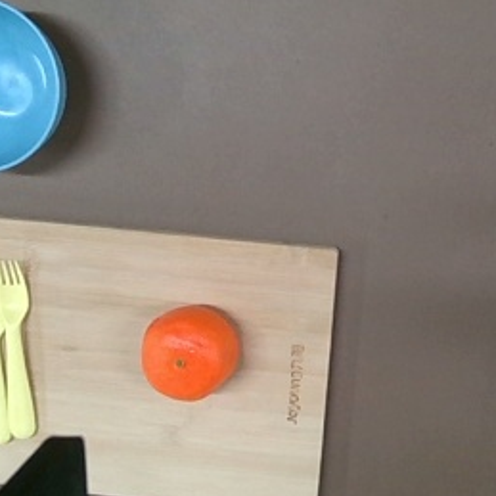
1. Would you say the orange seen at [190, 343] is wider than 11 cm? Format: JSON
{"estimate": false}
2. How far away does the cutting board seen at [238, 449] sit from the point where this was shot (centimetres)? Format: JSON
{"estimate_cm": 63.9}
